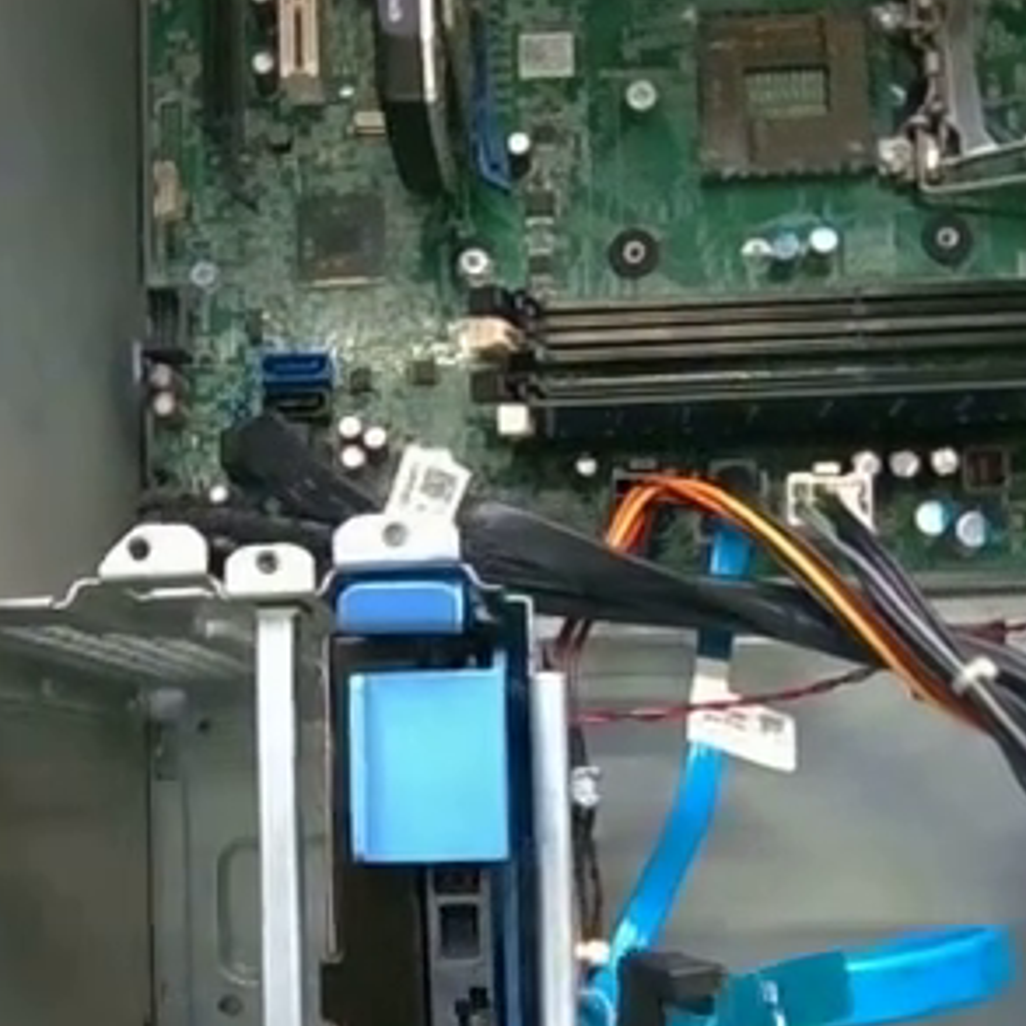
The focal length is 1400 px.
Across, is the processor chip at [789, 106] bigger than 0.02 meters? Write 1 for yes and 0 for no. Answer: 1
